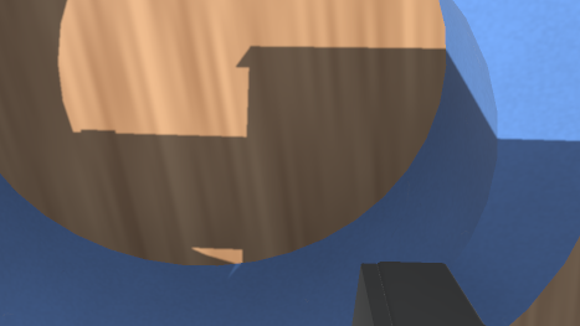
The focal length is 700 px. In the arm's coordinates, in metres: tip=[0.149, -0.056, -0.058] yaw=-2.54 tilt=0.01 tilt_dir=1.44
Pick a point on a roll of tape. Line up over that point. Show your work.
Roll of tape: at (81, 298)
Spot straight below the gripper: (144, 189)
Offset right in the image ≈ -0.008 m
Offset up in the image ≈ -0.012 m
Image right, in the arm's axes = (cos(yaw), sin(yaw)) = (cos(-2.54), sin(-2.54)) = (-0.824, -0.566)
Image up, in the arm's axes = (-sin(yaw), cos(yaw)) = (0.566, -0.824)
Move = offset right × image right + offset up × image up = -0.008 × (-0.824, -0.566) + (-0.012) × (0.566, -0.824) = (0.000, 0.014) m
New position = tip + move = (0.149, -0.056) + (0.000, 0.014) = (0.149, -0.042) m
Length of the move = √(0.000² + 0.014²) = 0.014 m
Lined up before the move (within 0.02 m)? 0.014 < 0.02, so yes
